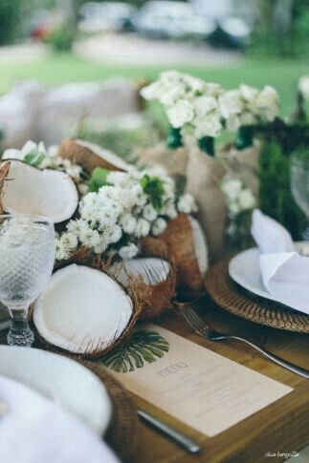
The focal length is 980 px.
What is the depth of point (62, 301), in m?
1.102
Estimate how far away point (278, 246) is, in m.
1.246
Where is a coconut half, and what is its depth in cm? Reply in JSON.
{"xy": [82, 310], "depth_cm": 109.9}
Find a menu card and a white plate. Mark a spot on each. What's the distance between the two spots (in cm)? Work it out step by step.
Menu card: at (194, 382), depth ≈ 103.6 cm
White plate: at (252, 271), depth ≈ 124.2 cm
Offset in the image plane ≈ 13.5 cm
Depth offset = 124.2 - 103.6 = 20.6 cm
Total distance = √(offset in the image plane² + depth offset²) = √(13.5² + 20.6²) = 24.6 cm
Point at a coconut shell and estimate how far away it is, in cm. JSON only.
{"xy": [130, 290], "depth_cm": 109.3}
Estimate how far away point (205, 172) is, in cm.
137.3
